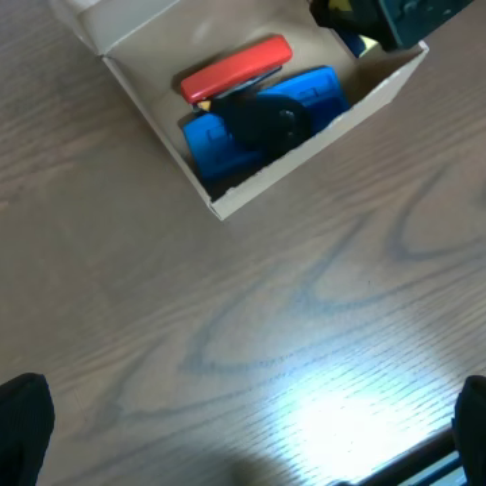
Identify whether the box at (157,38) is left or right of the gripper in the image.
left
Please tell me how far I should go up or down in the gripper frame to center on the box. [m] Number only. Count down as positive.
-0.066
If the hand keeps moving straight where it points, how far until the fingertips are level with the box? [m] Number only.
0.310
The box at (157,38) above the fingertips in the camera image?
yes
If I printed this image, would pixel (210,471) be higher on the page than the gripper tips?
no
